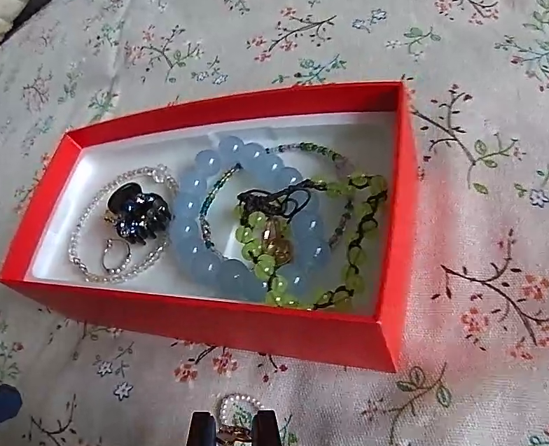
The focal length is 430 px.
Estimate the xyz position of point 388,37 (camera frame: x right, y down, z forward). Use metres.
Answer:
(0.069, -0.115, 0.241)

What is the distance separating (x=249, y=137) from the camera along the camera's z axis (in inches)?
7.21

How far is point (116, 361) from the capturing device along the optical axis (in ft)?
0.622

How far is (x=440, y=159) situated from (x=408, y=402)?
10.9cm

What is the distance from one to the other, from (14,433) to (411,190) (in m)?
0.234

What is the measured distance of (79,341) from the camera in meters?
0.208

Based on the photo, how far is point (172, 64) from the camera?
0.300 metres

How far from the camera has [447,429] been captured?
0.127 meters

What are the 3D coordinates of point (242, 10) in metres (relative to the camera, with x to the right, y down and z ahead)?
(-0.020, -0.160, 0.295)

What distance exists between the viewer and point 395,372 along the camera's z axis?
14.7 cm

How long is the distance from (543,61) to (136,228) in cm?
22.6

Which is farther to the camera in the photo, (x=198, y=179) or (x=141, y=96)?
(x=141, y=96)

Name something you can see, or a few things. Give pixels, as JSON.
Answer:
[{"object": "pale blue bead bracelet", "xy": [227, 215]}]

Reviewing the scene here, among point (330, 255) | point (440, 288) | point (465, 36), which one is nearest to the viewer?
point (330, 255)

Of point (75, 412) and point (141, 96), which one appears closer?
point (75, 412)

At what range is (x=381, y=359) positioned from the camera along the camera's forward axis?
0.137 meters

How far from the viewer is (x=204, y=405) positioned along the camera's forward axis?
6.48 inches

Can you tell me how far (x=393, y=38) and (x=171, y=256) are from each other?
183mm
